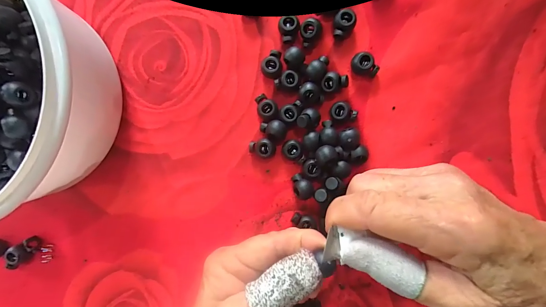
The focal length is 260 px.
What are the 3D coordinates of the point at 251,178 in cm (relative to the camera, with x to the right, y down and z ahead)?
(-1.7, 2.0, 20.5)

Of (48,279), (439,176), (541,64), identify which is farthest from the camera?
(48,279)

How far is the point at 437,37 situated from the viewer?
0.612 feet

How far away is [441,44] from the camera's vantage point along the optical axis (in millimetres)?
187

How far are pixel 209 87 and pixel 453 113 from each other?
0.180 m

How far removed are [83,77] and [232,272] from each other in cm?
14.1

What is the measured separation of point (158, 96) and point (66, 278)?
16.6 centimetres

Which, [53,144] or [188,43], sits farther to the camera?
[188,43]

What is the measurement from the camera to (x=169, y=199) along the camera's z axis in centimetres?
20.6

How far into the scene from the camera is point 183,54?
0.658 feet

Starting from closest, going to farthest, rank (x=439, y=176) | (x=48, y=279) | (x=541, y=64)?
1. (x=439, y=176)
2. (x=541, y=64)
3. (x=48, y=279)

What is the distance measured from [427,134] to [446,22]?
0.080 metres

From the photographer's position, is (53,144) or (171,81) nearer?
(53,144)

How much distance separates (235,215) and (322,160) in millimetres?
81

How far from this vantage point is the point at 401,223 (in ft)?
0.399

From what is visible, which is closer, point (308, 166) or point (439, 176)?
point (439, 176)

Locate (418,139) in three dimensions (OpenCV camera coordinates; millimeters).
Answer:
(105, -10, 189)

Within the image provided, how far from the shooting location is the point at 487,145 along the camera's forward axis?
18.7 centimetres

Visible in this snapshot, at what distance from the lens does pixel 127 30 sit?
20.0 centimetres

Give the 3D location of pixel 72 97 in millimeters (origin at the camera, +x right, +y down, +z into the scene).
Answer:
(-104, -29, 136)

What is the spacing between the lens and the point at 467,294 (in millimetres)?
119

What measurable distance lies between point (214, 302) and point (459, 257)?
0.425 ft

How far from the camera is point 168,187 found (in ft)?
0.673
